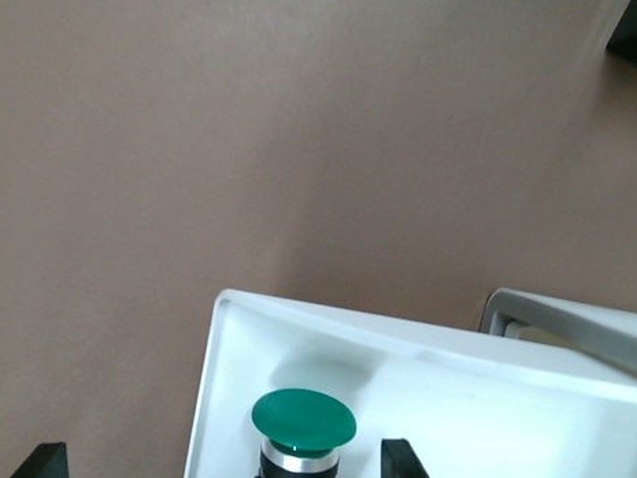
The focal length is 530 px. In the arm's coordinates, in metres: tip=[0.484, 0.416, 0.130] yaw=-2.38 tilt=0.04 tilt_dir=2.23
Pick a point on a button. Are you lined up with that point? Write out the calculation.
Button: pixel (302, 471)
Where the gripper would land: (232, 382)
Error right in the image ≈ 0.026 m
Error up in the image ≈ -0.018 m
Image right, in the arm's axes = (cos(yaw), sin(yaw)) = (cos(-2.38), sin(-2.38)) = (-0.724, -0.690)
Image up, in the arm's axes = (-sin(yaw), cos(yaw)) = (0.690, -0.724)
Move = error right * image right + error up * image up = 0.026 * (-0.724, -0.690) + (-0.018) * (0.690, -0.724) = (-0.031, -0.005) m
New position = tip + move = (0.484, 0.416) + (-0.031, -0.005) = (0.453, 0.411) m
Distance to move = sqrt((-0.031)^2 + (-0.005)^2) = 0.031 m
Lined up (within 0.02 m)? 0.031 >= 0.02, so no
